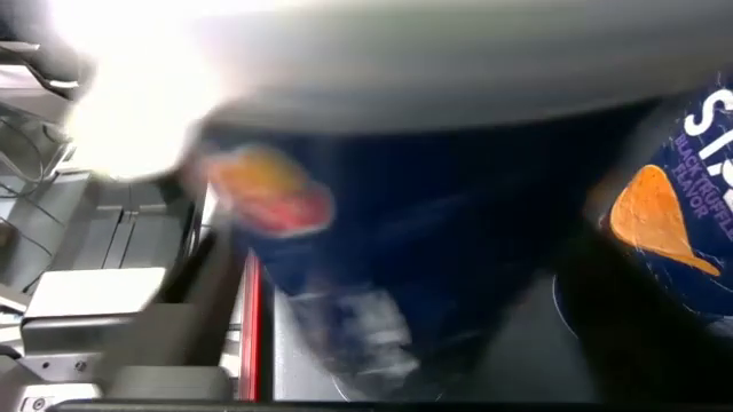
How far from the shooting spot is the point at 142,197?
45.8 centimetres

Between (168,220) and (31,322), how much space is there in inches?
6.31

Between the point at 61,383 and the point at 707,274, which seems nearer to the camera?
the point at 707,274

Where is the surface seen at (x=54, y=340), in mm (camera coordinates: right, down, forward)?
(-317, 139, 383)

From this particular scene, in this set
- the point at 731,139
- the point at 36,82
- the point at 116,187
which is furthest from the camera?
the point at 116,187

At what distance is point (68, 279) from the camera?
40.1 cm

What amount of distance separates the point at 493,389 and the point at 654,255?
103mm

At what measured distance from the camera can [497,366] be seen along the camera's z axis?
201 mm

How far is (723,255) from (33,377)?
53.3 cm

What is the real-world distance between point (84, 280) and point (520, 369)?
43.4 centimetres

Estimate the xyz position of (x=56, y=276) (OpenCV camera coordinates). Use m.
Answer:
(-0.331, 0.077, 0.402)

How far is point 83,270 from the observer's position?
16.08 inches

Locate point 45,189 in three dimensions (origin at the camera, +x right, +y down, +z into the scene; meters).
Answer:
(-1.214, -0.059, 1.425)

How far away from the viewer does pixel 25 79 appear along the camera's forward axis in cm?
34.0

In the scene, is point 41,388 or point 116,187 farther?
point 116,187

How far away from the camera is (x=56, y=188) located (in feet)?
4.688

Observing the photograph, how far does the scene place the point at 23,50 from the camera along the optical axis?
331 mm

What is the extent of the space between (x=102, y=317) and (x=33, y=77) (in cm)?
23.8

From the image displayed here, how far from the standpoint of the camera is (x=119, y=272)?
40.7cm

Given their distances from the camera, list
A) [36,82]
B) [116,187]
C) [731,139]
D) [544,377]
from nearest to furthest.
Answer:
[731,139] < [544,377] < [36,82] < [116,187]

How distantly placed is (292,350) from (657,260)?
17.7 cm

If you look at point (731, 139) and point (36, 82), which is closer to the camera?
point (731, 139)

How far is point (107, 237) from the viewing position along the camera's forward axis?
432 millimetres
